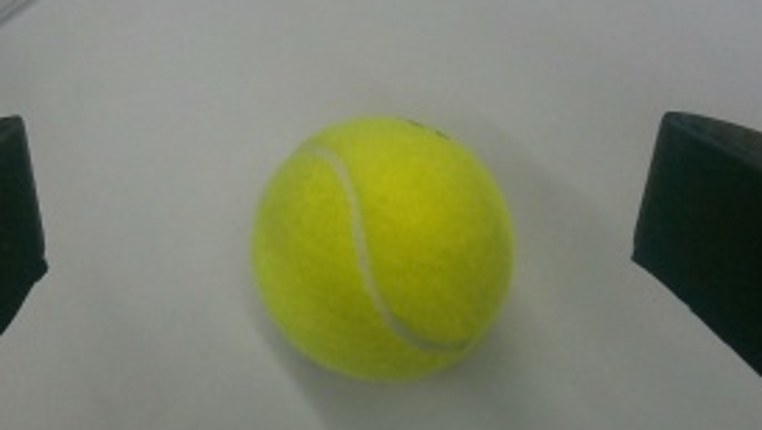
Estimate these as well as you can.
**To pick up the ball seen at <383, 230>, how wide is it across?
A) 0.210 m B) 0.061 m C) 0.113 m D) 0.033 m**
B

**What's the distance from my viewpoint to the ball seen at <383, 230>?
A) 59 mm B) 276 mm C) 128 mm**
C

